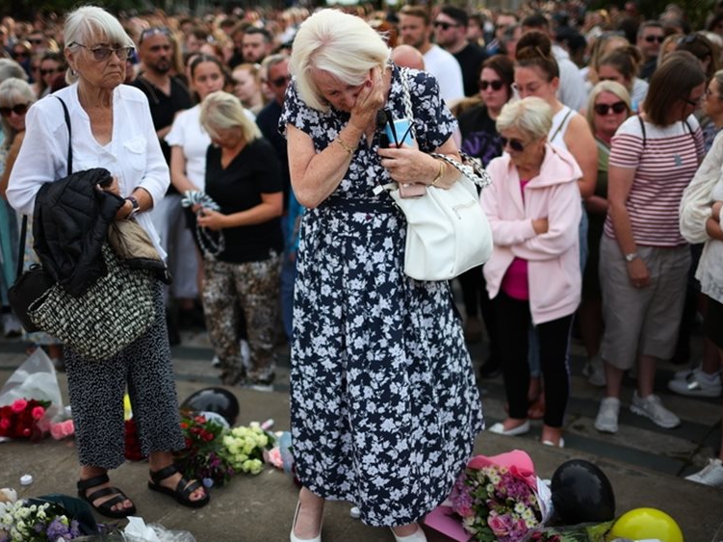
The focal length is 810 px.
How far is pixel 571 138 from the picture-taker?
477 cm

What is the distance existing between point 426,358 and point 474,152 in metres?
2.80

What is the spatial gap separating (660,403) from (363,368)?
113 inches

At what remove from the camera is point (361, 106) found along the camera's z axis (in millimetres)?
2602

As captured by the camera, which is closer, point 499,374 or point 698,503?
point 698,503

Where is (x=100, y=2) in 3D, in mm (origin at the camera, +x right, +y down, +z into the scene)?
(-8433, -8681, 26156)

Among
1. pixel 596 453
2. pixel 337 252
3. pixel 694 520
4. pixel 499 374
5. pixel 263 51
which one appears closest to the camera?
pixel 337 252

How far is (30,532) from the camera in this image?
309cm

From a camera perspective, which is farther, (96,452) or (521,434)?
(521,434)

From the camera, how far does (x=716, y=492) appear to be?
143 inches

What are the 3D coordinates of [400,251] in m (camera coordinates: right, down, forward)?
(0.14, -0.07, 2.88)

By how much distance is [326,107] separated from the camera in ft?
8.99

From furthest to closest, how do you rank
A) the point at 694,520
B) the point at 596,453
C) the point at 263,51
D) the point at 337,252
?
the point at 263,51 > the point at 596,453 > the point at 694,520 > the point at 337,252

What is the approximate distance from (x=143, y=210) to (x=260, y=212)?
1.95 metres

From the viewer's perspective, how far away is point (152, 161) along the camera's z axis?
11.0ft

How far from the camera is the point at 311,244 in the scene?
295 cm

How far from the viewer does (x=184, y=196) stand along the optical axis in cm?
634

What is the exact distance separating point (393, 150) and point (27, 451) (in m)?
2.55

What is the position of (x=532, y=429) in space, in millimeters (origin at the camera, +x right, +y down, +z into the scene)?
(1021, 947, 4852)

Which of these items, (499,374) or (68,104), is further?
(499,374)

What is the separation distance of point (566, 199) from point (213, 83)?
3.31 meters

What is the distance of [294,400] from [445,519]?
2.65 ft

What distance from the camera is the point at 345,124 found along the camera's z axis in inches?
110
